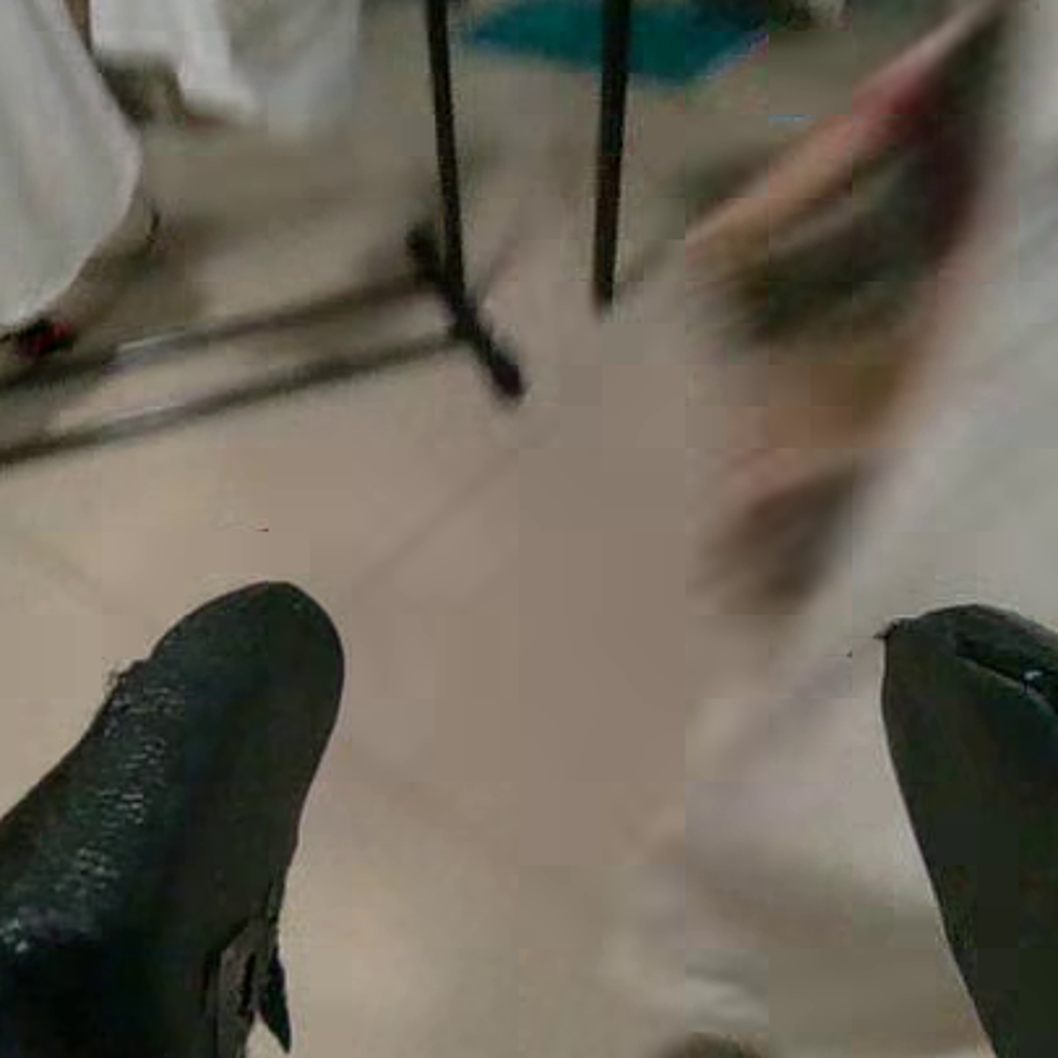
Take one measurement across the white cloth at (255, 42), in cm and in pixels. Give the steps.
True span ≈ 24.6 cm
Edge pixels: (95, 42), (358, 42)
Span in pixels = 358 − 95 = 263 px
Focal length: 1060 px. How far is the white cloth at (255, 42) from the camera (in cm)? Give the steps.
Distance from the camera = focal length × true span ÷ span in pixels = 1060 × 24.6 ÷ 263 = 99.1 cm
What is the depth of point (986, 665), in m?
0.082
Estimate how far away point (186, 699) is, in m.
0.072
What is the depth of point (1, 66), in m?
0.996
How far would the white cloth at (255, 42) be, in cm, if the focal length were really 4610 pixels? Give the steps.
Distance from the camera = focal length × true span ÷ span in pixels = 4610 × 24.6 ÷ 263 = 431.2 cm
